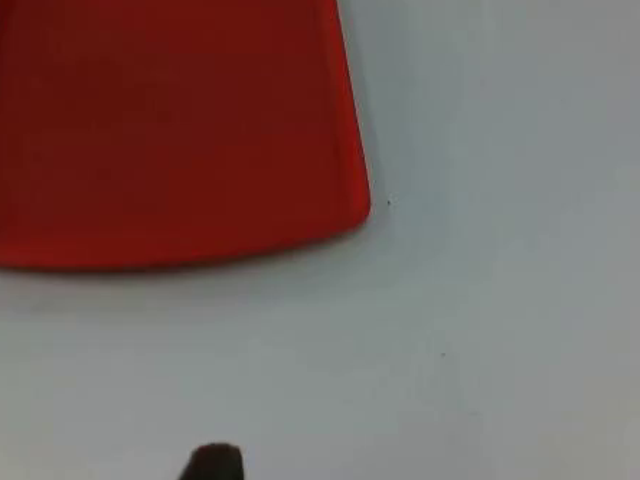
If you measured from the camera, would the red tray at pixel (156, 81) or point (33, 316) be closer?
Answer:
point (33, 316)
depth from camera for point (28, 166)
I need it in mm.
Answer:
551 mm
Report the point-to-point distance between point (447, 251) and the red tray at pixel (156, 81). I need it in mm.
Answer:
241 mm
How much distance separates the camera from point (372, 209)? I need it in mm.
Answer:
527 mm
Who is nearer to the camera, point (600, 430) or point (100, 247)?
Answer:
point (600, 430)
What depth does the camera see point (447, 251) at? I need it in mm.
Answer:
505 mm
